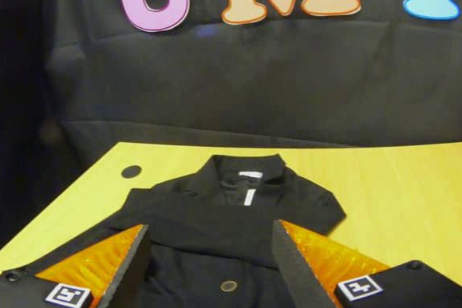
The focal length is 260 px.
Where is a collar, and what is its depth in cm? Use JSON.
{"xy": [223, 167], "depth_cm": 54.3}
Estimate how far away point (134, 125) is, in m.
0.940
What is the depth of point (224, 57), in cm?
69.4
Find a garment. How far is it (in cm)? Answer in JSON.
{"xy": [201, 281], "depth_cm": 29.2}
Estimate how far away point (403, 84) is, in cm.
49.8
